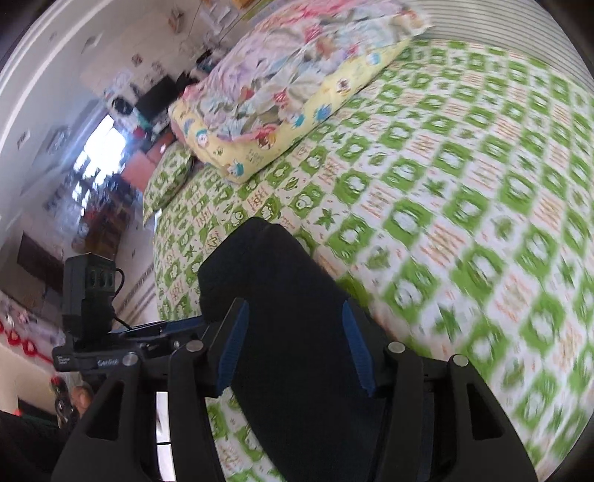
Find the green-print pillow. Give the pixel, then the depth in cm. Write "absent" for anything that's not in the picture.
(167,182), 50.8 cm
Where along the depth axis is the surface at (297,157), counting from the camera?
about 33.9 cm
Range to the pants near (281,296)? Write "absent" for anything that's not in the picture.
about 19.7 cm
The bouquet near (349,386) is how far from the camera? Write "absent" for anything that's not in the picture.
absent
